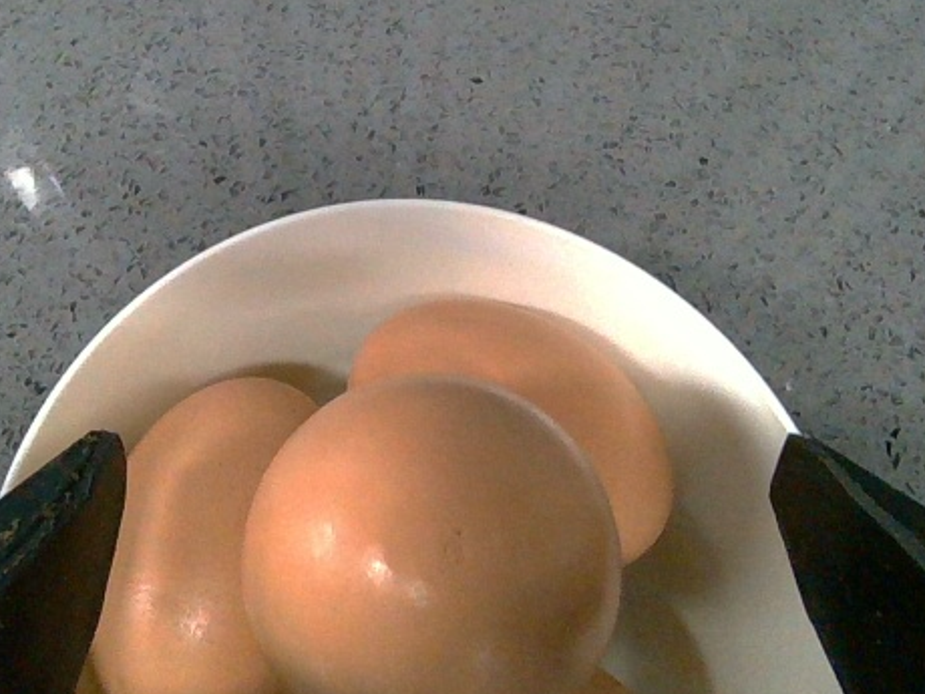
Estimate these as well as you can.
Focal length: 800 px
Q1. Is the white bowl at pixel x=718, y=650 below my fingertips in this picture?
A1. yes

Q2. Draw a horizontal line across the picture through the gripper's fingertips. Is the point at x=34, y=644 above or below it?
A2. below

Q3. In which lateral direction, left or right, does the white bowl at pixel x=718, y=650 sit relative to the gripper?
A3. right

